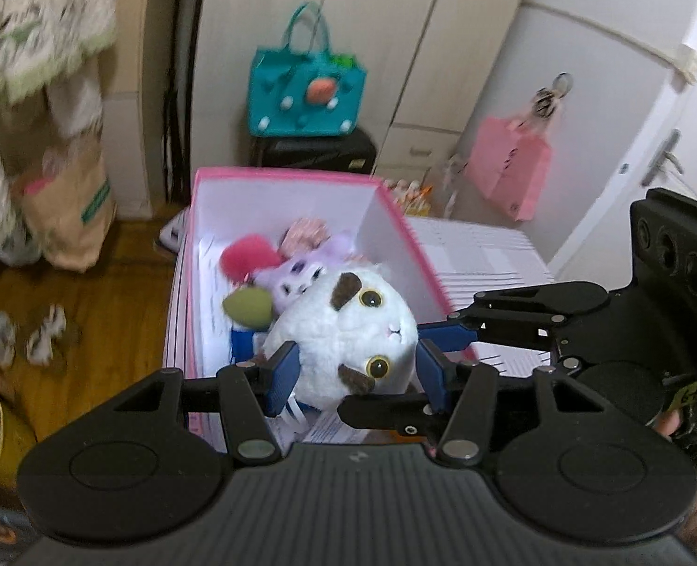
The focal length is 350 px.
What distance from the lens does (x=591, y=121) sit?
0.739m

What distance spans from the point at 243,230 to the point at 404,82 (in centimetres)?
94.2

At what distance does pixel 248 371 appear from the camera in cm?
10.6

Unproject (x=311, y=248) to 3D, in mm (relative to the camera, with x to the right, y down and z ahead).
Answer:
(-40, -37, 374)

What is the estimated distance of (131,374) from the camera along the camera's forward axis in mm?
861

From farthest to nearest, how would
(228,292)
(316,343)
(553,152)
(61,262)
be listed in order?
(553,152), (61,262), (228,292), (316,343)

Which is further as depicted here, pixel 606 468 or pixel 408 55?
pixel 408 55

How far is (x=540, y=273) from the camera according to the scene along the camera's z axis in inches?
21.52

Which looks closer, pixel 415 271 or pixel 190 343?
pixel 190 343

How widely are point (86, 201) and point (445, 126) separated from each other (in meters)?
1.283

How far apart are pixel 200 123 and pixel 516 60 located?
43.65 inches

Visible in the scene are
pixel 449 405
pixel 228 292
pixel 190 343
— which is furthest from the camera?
pixel 228 292

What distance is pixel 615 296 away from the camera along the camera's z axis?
0.156 m

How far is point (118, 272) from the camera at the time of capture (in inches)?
41.00

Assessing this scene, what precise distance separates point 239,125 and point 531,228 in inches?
38.89

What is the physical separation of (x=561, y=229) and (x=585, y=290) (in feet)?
2.976

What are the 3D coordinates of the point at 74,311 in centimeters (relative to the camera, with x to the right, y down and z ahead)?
(-91.4, 10.7, 89.5)

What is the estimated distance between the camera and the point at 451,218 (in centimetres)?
138.9

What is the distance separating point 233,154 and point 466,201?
2.888ft

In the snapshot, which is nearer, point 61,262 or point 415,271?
point 415,271

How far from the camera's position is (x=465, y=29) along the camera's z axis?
2.956ft

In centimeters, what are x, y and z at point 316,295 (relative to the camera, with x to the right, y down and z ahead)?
(-1.5, 0.6, 15.6)

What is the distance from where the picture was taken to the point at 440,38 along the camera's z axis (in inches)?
36.11
